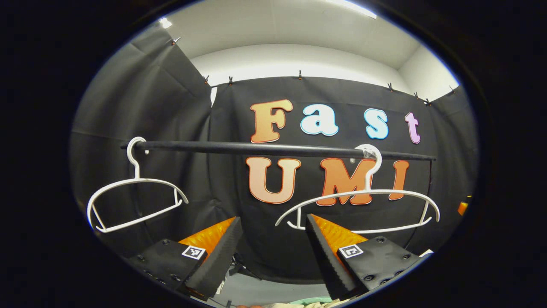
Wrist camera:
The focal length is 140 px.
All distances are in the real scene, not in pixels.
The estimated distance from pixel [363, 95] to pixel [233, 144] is 106 centimeters.
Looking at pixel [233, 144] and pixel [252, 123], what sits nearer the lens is pixel [233, 144].
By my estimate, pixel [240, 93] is 97 centimeters from the camera.
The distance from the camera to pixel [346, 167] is 72 centimeters.
